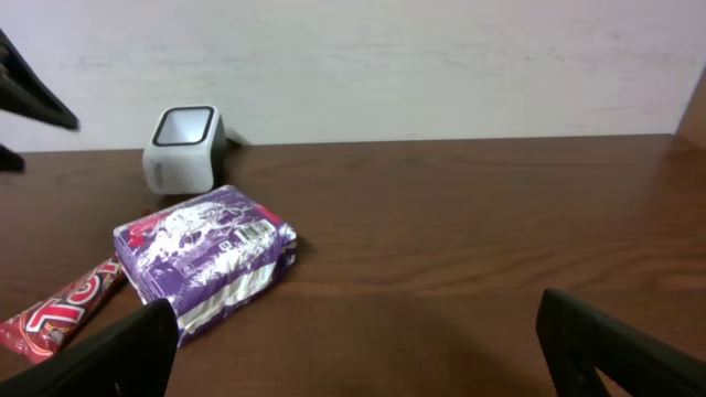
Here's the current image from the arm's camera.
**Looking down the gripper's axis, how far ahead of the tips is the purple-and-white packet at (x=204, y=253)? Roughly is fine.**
16cm

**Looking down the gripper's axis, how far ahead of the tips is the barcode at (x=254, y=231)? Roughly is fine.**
19cm

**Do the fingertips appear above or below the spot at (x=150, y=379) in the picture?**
above

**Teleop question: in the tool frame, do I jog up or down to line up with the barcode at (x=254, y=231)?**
down

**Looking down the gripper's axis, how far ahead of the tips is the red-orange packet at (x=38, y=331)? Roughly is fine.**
13cm

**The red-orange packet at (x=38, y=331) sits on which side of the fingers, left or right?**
left

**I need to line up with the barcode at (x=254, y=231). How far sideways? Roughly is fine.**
left by 8cm

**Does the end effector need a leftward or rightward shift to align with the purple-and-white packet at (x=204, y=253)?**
left

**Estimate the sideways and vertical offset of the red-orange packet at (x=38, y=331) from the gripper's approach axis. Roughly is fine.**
left by 24cm, then down by 13cm

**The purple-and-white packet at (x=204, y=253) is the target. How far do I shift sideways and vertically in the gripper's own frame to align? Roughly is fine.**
left by 12cm, then down by 9cm

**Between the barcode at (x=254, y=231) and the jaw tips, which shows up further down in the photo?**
the jaw tips

